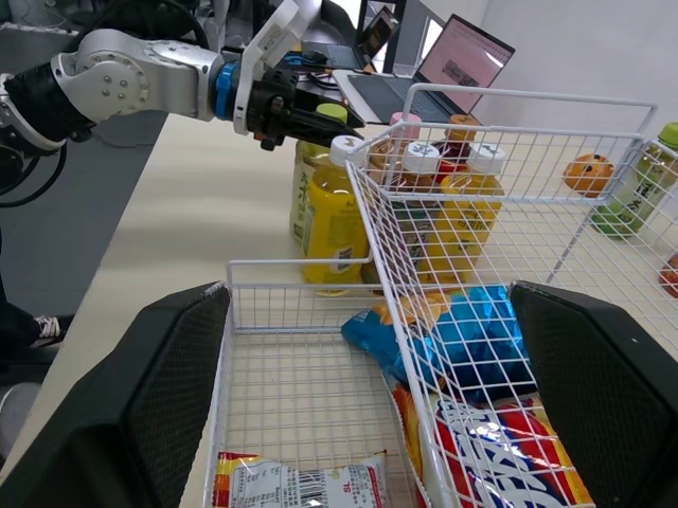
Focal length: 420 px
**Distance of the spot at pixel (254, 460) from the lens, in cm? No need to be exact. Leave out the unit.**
25

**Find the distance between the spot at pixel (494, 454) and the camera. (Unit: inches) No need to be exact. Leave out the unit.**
9

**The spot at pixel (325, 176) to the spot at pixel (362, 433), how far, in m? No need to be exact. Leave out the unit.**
0.20

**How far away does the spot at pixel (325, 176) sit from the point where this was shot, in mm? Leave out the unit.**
346

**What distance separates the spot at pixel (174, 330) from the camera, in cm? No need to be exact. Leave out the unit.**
7

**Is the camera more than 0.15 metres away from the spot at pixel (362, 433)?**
Yes

